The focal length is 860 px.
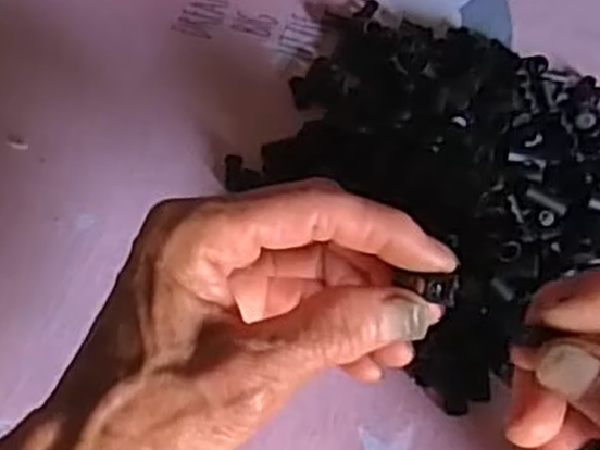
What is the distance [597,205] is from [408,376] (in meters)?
0.107

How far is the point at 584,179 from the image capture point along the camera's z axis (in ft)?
1.276

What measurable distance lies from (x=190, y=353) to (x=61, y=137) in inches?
7.51

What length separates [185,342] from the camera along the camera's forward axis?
244 millimetres

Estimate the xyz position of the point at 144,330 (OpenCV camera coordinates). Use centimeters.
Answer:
(-4.4, 2.9, 24.3)

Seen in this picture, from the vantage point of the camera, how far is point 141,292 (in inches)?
9.72

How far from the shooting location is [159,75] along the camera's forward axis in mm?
421

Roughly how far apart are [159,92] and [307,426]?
171mm

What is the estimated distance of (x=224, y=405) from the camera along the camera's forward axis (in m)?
0.238

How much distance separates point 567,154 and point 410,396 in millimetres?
127

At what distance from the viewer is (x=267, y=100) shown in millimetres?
415

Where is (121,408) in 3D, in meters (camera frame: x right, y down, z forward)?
(-0.049, 0.050, 0.240)

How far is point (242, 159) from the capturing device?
1.305ft

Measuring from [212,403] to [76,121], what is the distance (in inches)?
8.16

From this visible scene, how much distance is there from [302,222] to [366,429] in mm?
129

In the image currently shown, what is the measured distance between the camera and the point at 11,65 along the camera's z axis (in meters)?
0.414

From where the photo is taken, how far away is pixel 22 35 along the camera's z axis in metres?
0.422

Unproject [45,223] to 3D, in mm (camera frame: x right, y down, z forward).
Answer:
(-114, 0, 377)
